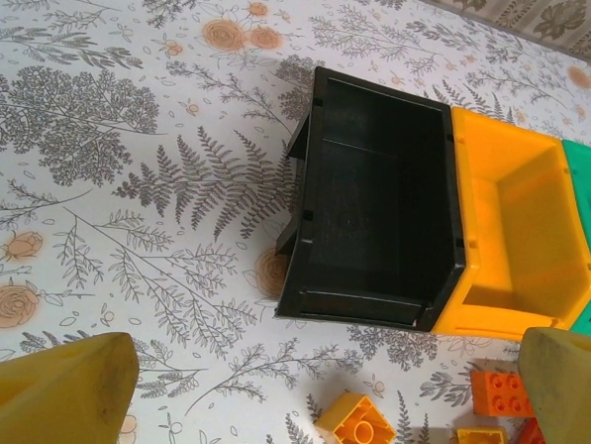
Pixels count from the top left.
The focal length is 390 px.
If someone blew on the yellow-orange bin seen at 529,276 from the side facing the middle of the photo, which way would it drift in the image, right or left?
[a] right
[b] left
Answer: [a] right
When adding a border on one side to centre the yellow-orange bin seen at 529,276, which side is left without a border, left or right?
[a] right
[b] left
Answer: [b] left
